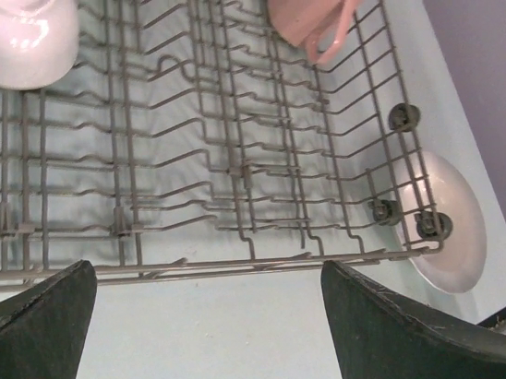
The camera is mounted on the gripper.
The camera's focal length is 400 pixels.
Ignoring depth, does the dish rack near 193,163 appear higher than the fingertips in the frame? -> yes
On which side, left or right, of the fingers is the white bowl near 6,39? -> left
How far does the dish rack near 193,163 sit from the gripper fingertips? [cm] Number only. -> 24.1
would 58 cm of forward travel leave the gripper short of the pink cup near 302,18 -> no
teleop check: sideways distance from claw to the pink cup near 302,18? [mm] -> right: 106
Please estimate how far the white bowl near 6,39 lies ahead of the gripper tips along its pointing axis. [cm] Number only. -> 19.0
